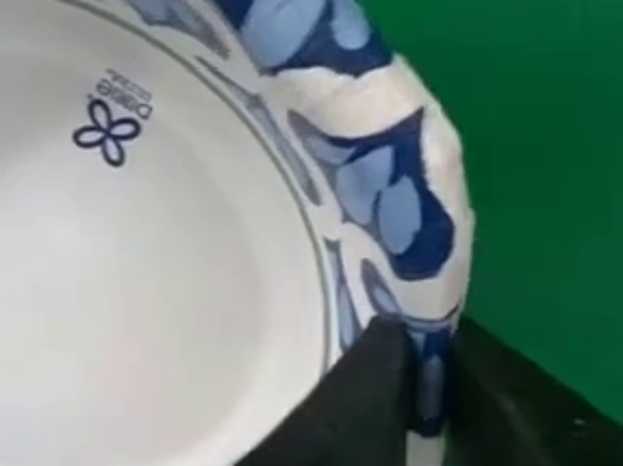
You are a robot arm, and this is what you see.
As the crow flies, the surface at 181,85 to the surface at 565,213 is 81 millimeters.
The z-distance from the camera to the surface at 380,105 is 89 millimeters.
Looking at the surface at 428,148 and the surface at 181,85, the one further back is the surface at 181,85.
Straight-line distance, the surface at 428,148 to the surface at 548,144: 58 millimeters.
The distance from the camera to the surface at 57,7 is 127 millimeters.
